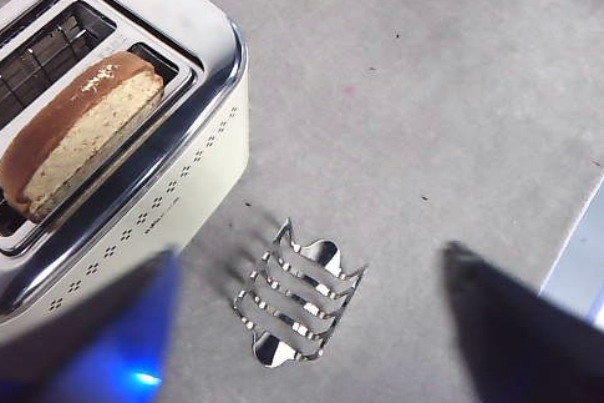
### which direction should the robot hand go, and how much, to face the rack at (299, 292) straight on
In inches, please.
Left by 0.4 in, down by 8.5 in.

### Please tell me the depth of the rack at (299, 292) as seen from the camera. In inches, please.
Roughly 19.2 in.

